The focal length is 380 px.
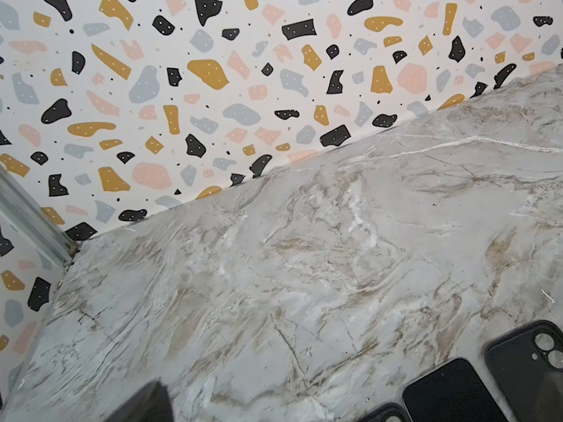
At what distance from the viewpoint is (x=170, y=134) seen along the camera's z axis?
26.94 inches

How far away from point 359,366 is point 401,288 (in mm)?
96

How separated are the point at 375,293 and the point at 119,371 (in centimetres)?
31.5

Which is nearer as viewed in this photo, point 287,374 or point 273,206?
point 287,374

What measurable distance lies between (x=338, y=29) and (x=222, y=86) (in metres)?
0.211

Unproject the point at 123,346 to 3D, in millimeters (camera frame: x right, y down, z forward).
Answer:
(-188, 156, 527)

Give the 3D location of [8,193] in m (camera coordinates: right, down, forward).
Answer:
(-0.419, -0.031, 0.691)

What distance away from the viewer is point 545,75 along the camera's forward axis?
60.7 centimetres

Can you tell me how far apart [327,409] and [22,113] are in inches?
23.65

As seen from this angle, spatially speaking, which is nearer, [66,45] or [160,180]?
[66,45]

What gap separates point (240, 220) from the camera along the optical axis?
2.057 ft

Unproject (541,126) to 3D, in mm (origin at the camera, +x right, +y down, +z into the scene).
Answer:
(405, -122, 516)

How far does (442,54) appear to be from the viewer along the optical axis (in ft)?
2.066

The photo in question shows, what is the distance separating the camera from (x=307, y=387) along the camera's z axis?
386 mm

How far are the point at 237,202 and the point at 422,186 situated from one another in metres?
0.314

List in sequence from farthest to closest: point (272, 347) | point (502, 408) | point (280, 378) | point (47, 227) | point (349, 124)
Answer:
point (47, 227) → point (349, 124) → point (272, 347) → point (280, 378) → point (502, 408)

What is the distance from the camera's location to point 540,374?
11.82 inches

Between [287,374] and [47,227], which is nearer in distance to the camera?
[287,374]

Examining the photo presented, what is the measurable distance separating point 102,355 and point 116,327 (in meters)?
0.036

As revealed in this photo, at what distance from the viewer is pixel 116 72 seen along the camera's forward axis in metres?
0.623

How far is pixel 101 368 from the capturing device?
51.5 centimetres

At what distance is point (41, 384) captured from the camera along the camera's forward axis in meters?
0.534

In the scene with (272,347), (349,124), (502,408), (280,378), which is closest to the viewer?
(502,408)
